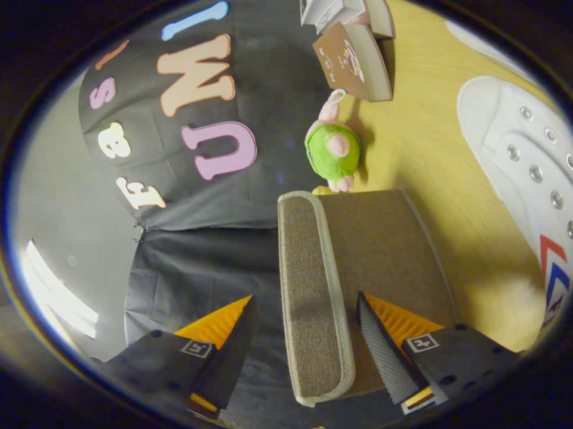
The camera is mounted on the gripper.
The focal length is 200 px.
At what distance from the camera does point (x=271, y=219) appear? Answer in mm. About 1146 mm.
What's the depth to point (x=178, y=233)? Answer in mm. 1194 mm or so.
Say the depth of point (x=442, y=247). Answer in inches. 6.9 in or so.
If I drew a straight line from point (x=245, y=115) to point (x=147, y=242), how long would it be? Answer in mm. Approximately 1239 mm.
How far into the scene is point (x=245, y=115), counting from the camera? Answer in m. I'd estimate 0.673 m.
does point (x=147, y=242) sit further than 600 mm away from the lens Yes
